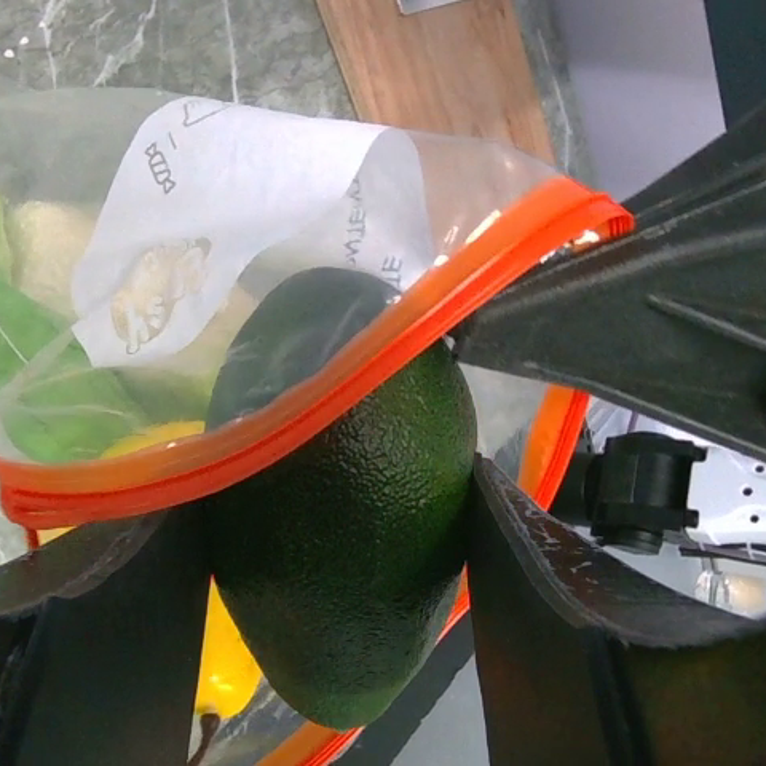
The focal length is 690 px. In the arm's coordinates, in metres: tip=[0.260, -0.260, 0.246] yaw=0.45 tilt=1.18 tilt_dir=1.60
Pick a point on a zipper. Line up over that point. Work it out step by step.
Zipper: pixel (340, 401)
Spot straight below the gripper: (1, 463)
Error right in the picture: about -0.031 m, ignoring height (the point only appears right of the landing spot because of the viewpoint)
Error up in the picture: about 0.010 m
Picture right, in the arm's axes = (cos(yaw), sin(yaw)) = (cos(0.45), sin(0.45)) = (0.900, 0.435)
Picture up, in the arm's axes = (-sin(yaw), cos(yaw)) = (-0.435, 0.900)
Move = error right * picture right + error up * picture up = -0.031 * (0.900, 0.435) + 0.010 * (-0.435, 0.900) = (-0.032, -0.004) m
Target = tip + move = (0.260, -0.260) + (-0.032, -0.004) = (0.228, -0.264) m
Length of the move = sqrt((-0.032)^2 + (-0.004)^2) = 0.032 m
Lined up already (within 0.02 m)? 0.032 >= 0.02, so no
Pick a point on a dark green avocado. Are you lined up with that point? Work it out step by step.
Dark green avocado: pixel (348, 529)
Spot straight below the gripper: (1, 463)
Error right in the picture: about -0.020 m, ignoring height (the point only appears right of the landing spot because of the viewpoint)
Error up in the picture: about -0.010 m
Picture right, in the arm's axes = (cos(yaw), sin(yaw)) = (cos(0.45), sin(0.45)) = (0.900, 0.435)
Picture up, in the arm's axes = (-sin(yaw), cos(yaw)) = (-0.435, 0.900)
Move = error right * picture right + error up * picture up = -0.020 * (0.900, 0.435) + (-0.010) * (-0.435, 0.900) = (-0.014, -0.018) m
Target = tip + move = (0.260, -0.260) + (-0.014, -0.018) = (0.246, -0.278) m
Length of the move = sqrt((-0.014)^2 + (-0.018)^2) = 0.023 m
Lined up (within 0.02 m)? 0.023 >= 0.02, so no
